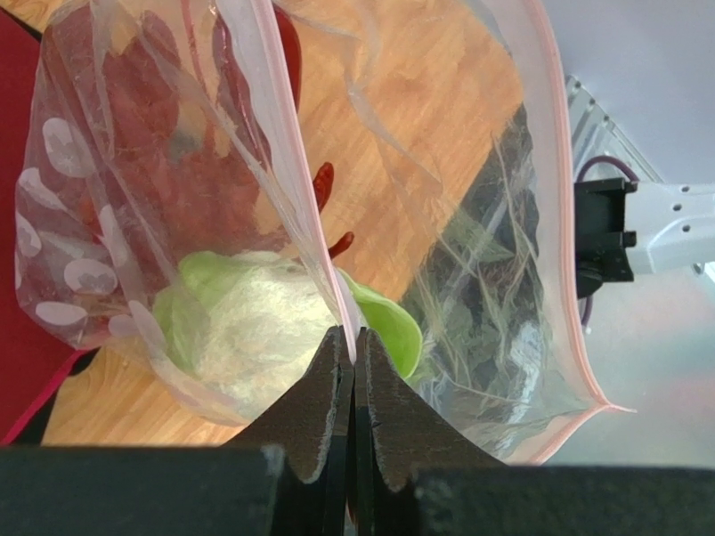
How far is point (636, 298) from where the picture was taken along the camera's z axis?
0.686 meters

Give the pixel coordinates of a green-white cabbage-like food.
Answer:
[241,323]

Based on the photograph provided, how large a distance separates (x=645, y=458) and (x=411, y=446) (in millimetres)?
654

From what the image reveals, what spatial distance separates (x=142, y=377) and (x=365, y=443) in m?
0.350

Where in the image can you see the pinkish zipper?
[277,131]

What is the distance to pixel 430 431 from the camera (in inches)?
3.34

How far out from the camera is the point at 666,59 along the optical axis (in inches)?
26.45

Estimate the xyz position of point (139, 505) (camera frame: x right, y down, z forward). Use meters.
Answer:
(-0.012, 0.013, 0.032)

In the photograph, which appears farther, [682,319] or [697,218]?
[682,319]

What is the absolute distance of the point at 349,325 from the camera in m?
0.128

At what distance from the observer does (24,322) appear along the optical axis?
0.328 m

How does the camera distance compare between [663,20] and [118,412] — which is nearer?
[118,412]

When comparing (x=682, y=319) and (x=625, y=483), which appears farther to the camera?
(x=682, y=319)

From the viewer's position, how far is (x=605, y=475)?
0.109 feet

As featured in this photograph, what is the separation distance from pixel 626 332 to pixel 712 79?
310mm

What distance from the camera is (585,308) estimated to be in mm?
633

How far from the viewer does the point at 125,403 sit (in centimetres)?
38.3

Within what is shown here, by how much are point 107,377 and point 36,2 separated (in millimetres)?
277

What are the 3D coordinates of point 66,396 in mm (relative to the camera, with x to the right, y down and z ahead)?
(-186, 82, 366)
